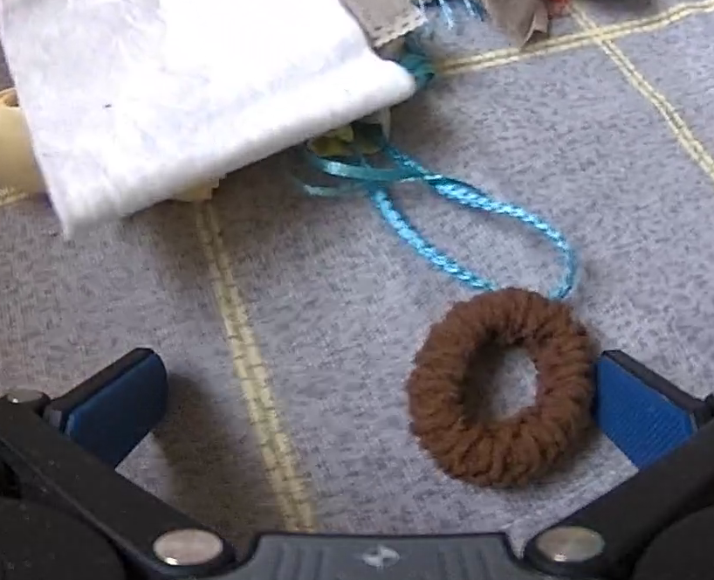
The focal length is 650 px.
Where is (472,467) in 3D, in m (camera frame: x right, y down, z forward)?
(0.024, 0.037, 0.131)

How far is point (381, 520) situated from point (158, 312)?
0.256 ft

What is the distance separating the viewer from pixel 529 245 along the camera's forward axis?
17.2 centimetres

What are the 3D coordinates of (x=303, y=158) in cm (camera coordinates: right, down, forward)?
(-1.6, -3.8, 18.9)

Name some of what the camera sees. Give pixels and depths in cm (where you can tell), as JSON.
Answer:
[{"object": "brown knitted hair tie", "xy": [499, 387]}, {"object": "blue cord", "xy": [403, 225]}, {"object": "grey checked blanket", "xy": [691, 138], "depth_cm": 19.3}, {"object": "white folded cloth", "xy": [195, 70], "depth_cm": 16.3}]

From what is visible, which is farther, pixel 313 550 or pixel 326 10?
pixel 326 10

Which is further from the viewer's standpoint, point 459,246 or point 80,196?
point 459,246

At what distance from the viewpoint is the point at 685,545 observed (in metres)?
0.059

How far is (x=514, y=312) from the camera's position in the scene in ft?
0.484

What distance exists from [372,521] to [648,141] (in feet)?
0.475

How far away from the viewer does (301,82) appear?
0.163 meters

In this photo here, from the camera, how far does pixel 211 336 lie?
163 millimetres

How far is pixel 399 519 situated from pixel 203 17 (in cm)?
14.8

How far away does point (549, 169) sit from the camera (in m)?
0.187

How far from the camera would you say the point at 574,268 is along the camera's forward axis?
0.155 metres

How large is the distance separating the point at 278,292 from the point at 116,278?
0.151 ft

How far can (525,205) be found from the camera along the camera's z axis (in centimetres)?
17.9

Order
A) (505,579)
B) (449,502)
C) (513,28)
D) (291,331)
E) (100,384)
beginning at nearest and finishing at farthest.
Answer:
1. (505,579)
2. (100,384)
3. (449,502)
4. (291,331)
5. (513,28)
